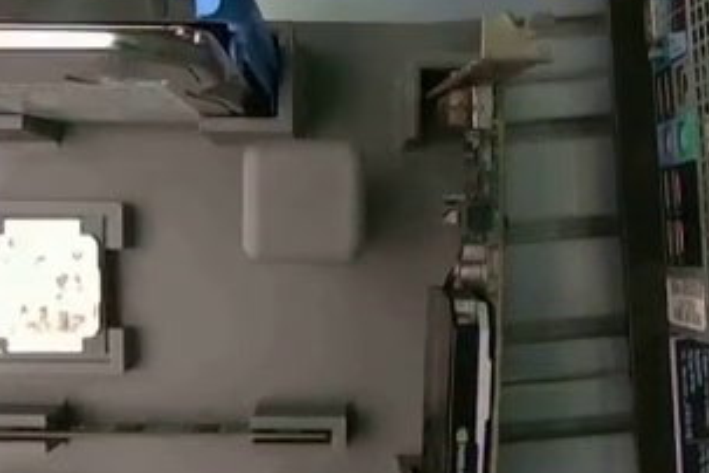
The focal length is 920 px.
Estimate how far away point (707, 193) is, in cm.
30.5
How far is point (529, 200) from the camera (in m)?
0.366
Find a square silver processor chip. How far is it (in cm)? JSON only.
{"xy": [40, 265], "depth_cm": 34.3}
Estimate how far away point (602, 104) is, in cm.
36.4
